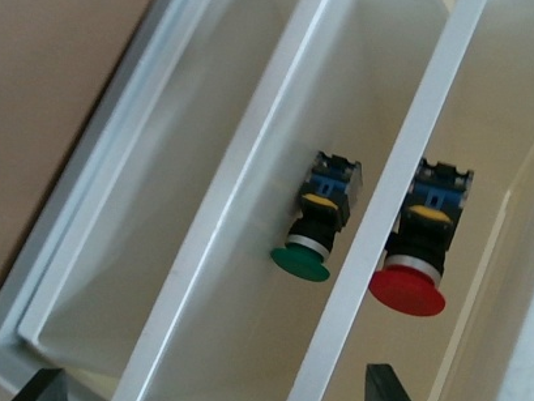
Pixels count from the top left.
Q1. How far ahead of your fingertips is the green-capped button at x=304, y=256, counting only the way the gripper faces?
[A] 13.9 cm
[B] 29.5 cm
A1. A

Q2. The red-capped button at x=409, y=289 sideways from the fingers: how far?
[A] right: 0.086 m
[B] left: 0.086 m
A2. A

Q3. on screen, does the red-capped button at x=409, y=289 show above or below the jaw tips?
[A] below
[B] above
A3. B

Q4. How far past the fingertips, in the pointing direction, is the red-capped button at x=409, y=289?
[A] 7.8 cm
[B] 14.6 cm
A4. A

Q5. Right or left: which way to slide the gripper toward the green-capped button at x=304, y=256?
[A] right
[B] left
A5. A

